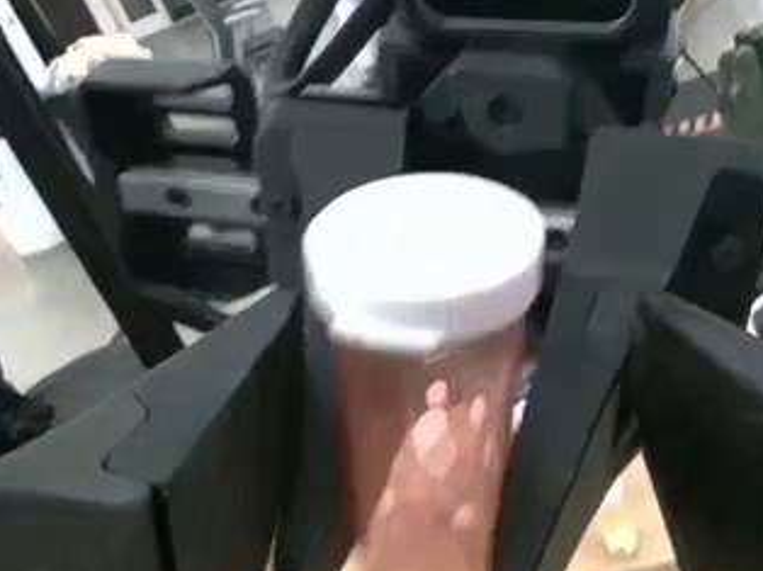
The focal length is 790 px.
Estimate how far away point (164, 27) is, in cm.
527.9
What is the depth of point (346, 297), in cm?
8.1
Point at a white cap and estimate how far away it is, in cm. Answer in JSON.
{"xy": [421, 246], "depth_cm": 8.7}
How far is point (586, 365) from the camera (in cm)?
10.6
